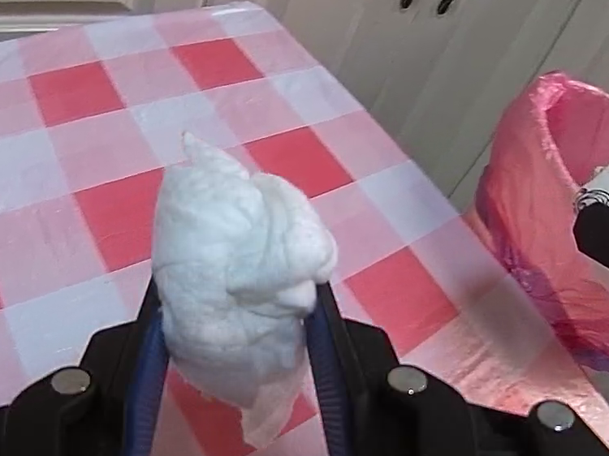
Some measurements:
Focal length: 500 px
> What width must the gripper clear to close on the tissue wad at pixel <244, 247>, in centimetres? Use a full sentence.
To fit around the tissue wad at pixel <244, 247>, the fingers should spread 3.6 centimetres.
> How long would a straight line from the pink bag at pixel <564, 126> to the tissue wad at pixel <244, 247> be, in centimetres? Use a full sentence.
The estimated distance from the tissue wad at pixel <244, 247> to the pink bag at pixel <564, 126> is 42.4 centimetres.
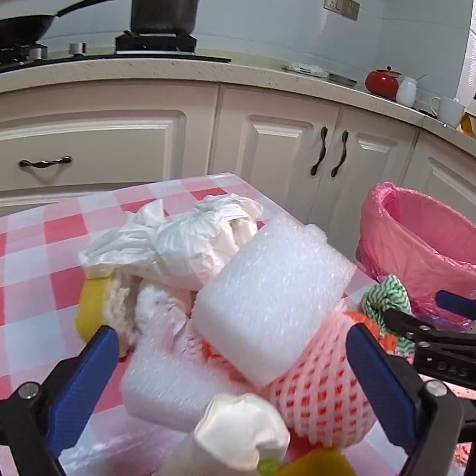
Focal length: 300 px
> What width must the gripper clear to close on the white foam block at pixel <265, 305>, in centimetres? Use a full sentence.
To fit around the white foam block at pixel <265, 305>, the fingers should spread 5.0 centimetres.
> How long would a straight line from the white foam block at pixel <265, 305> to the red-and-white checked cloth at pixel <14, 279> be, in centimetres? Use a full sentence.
The estimated distance from the red-and-white checked cloth at pixel <14, 279> to the white foam block at pixel <265, 305> is 28.6 centimetres.
